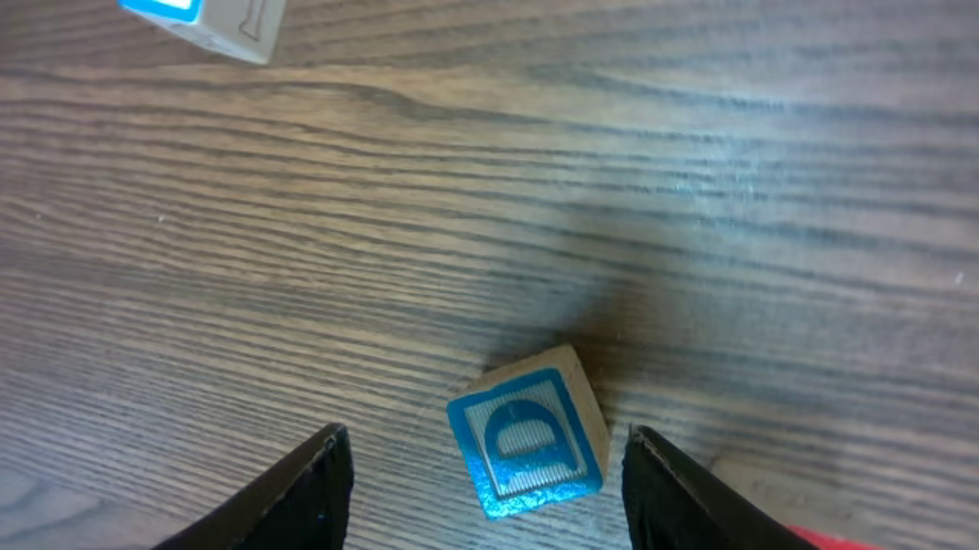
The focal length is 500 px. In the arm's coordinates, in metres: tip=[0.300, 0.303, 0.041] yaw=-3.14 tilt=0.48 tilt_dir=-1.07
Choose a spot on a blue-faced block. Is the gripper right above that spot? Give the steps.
Blue-faced block: pixel (525, 417)
Going straight down, the gripper lands at: (502, 427)
Offset right in the picture: about 0.005 m
Offset up in the picture: about 0.002 m
Picture right, in the arm's axes = (cos(yaw), sin(yaw)) = (cos(-3.14), sin(-3.14)) = (-1.000, -0.002)
Picture up, in the arm's axes = (-sin(yaw), cos(yaw)) = (0.002, -1.000)
Move = offset right * picture right + offset up * picture up = 0.005 * (-1.000, -0.002) + 0.002 * (0.002, -1.000) = (-0.005, -0.002) m
New position = tip + move = (0.300, 0.303) + (-0.005, -0.002) = (0.295, 0.301) m
Length of the move = sqrt((-0.005)^2 + (-0.002)^2) = 0.005 m
Lined up (within 0.02 m)? 0.005 < 0.02, so yes
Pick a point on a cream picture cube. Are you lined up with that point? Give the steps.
Cream picture cube: pixel (230, 25)
Going straight down, the gripper lands at: (502, 427)
Offset right in the picture: about -0.087 m
Offset up in the picture: about 0.108 m
Picture right, in the arm's axes = (cos(yaw), sin(yaw)) = (cos(-3.14), sin(-3.14)) = (-1.000, -0.002)
Picture up, in the arm's axes = (-sin(yaw), cos(yaw)) = (0.002, -1.000)
Move = offset right * picture right + offset up * picture up = -0.087 * (-1.000, -0.002) + 0.108 * (0.002, -1.000) = (0.087, -0.108) m
New position = tip + move = (0.300, 0.303) + (0.087, -0.108) = (0.387, 0.195) m
Length of the move = sqrt(0.087^2 + (-0.108)^2) = 0.139 m
Lined up (within 0.02 m)? 0.139 >= 0.02, so no
